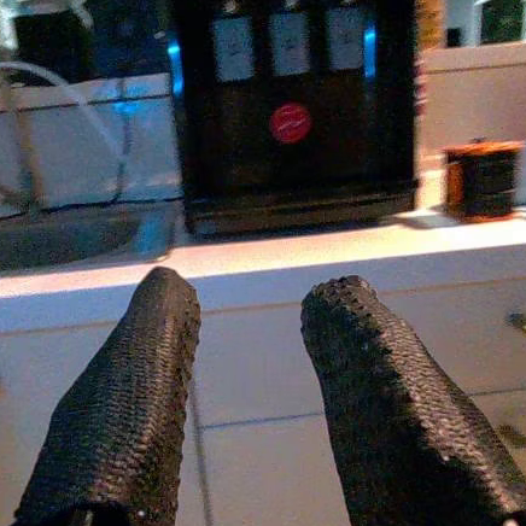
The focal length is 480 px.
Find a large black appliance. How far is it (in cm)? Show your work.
Position in the image: (291, 62)
Edges: (175, 102), (412, 101)
Apparent span = sqrt((412 - 175)^2 + (102 - 101)^2) = 237 px
Actual span ≈ 26.5 cm
Depth = focal length * actual span / apparent span = 480 * 26.5 / 237 = 53.7 cm
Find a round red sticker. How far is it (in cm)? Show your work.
Position in the image: (291, 118)
Edges: (271, 132), (309, 113)
Apparent span = sqrt((309 - 271)^2 + (132 - 113)^2) = 42 px
Actual span ≈ 4.9 cm
Depth = focal length * actual span / apparent span = 480 * 4.9 / 42 = 56.0 cm
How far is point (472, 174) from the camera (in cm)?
51.8
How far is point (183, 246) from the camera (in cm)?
53.9
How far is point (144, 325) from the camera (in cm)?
7.7
